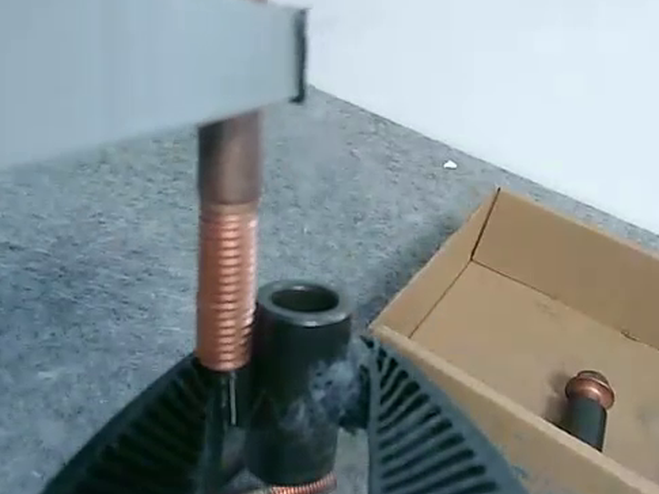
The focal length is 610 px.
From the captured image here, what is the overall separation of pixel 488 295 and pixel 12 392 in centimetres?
23.4

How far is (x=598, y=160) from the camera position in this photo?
0.440 metres

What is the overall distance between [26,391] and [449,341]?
188mm

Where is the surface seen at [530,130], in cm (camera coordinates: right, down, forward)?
(15.0, -8.7, 45.6)

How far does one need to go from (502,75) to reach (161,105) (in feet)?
1.363

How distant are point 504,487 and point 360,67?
45.9 centimetres

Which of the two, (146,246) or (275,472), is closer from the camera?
(275,472)

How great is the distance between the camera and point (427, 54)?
47.2cm

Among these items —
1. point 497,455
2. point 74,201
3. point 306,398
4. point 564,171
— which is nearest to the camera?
point 497,455

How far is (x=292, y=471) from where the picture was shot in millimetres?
116

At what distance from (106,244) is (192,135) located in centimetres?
13.3

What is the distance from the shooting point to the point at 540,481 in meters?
0.216

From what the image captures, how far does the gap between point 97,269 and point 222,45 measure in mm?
243

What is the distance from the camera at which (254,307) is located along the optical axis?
112mm

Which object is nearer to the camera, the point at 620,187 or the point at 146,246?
the point at 146,246

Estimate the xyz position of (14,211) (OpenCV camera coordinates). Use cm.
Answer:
(-16.8, -1.9, 32.8)

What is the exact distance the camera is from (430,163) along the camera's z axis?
460 millimetres

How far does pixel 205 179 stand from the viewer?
0.346ft

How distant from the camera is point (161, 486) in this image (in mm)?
86

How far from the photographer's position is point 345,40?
1.650 ft

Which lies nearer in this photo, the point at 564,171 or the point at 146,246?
the point at 146,246

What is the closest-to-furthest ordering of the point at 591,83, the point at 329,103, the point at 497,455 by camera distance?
the point at 497,455, the point at 591,83, the point at 329,103

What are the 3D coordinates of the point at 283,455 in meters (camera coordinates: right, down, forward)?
(-0.009, 0.038, 0.115)
